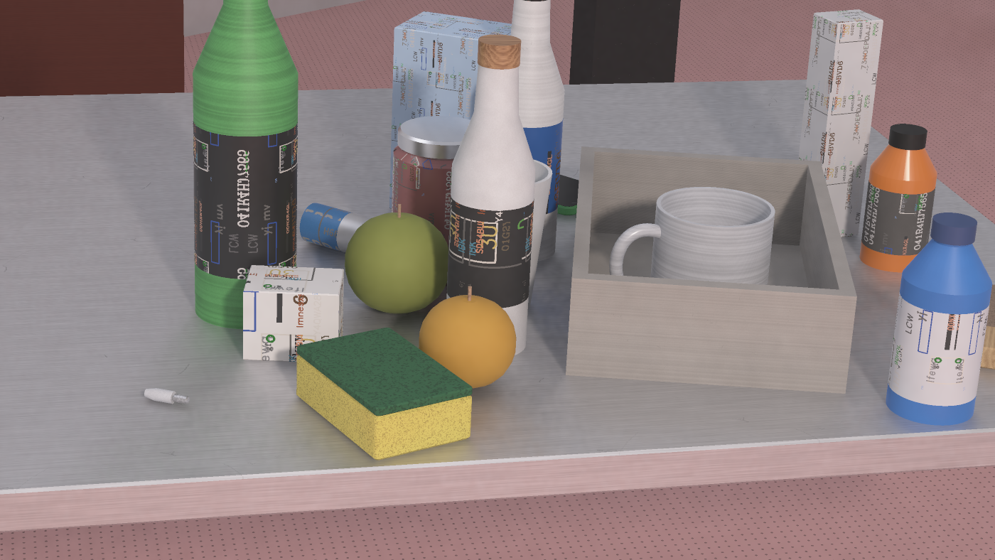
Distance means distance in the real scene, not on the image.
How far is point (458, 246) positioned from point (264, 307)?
0.475 ft

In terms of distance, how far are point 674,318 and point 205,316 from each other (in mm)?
352

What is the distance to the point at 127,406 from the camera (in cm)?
139.9

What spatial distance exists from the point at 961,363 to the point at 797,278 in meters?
0.272

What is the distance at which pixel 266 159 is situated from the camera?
148.5cm

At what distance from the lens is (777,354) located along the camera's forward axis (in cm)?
146.4

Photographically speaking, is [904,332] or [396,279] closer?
[904,332]

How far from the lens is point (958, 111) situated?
4.257 m

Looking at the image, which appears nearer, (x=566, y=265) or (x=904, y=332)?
(x=904, y=332)

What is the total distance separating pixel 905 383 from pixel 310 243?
1.718ft

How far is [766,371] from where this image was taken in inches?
57.84

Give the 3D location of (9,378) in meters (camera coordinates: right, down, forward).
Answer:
(-0.339, 0.068, 1.432)

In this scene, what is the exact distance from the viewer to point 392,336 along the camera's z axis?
1.434 meters

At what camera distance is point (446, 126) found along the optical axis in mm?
1618

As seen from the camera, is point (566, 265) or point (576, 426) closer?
point (576, 426)

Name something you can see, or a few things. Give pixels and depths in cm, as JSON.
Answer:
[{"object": "plug", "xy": [165, 396], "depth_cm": 140.2}, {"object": "box", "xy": [290, 310], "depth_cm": 146.4}]

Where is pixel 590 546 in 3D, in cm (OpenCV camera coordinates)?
(11.2, 32.2, 248.8)

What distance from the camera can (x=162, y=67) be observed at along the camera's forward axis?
2.932 metres
